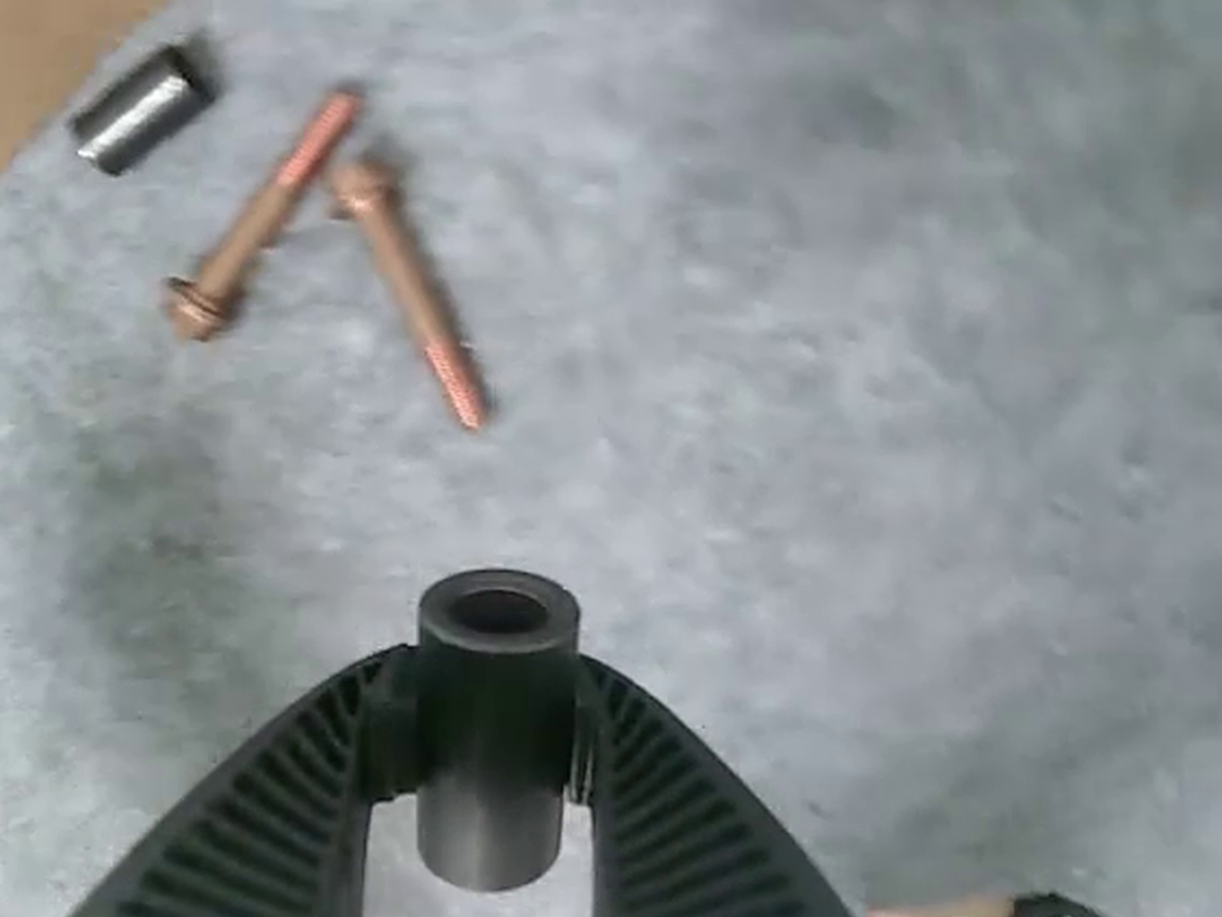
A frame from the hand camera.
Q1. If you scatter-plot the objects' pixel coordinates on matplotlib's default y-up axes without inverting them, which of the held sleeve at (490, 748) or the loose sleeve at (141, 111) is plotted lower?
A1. The loose sleeve

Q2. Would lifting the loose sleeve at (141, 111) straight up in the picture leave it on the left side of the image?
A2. Yes

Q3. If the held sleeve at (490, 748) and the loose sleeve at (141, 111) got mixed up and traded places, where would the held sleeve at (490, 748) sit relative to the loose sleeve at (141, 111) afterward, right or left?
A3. Left

